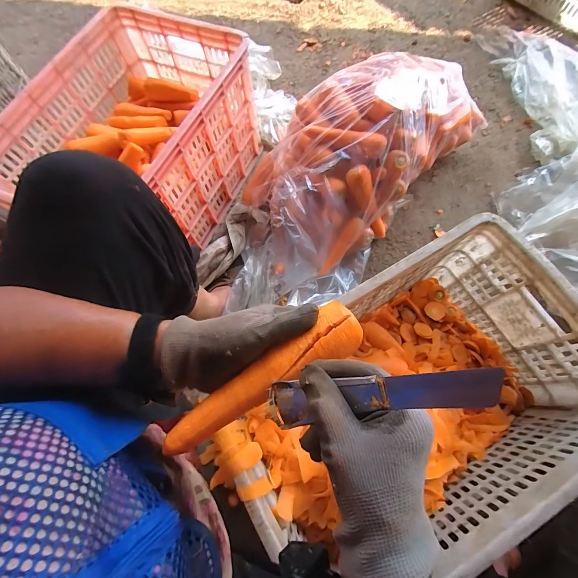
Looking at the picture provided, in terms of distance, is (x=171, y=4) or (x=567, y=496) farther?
(x=171, y=4)

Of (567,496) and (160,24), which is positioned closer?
(567,496)

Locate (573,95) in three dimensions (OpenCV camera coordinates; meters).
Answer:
(0.702, -0.479, 0.764)

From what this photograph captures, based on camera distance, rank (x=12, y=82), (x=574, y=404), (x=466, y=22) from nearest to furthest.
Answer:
(x=574, y=404)
(x=12, y=82)
(x=466, y=22)

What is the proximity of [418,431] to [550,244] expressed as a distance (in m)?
0.71

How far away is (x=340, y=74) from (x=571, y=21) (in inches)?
32.33

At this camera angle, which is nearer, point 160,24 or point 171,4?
point 160,24

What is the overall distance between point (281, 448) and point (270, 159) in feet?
1.93

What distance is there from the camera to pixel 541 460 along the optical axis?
1.397 feet

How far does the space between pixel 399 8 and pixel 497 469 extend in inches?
51.94

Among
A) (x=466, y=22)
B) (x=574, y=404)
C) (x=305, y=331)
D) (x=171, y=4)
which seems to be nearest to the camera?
(x=305, y=331)

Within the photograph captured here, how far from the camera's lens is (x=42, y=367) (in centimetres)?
27.0

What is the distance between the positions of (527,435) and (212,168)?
2.560ft

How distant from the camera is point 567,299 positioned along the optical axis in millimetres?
442

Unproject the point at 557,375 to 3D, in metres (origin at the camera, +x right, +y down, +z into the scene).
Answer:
(0.447, 0.144, 0.516)

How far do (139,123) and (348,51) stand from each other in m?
0.70

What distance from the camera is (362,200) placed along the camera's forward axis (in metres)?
0.64

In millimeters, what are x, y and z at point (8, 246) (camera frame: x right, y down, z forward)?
(-267, -40, 298)

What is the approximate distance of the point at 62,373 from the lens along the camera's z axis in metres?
0.28

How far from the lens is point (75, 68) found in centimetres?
67.7

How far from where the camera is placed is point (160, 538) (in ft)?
0.75

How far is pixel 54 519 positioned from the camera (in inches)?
7.42

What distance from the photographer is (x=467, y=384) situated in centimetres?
17.2
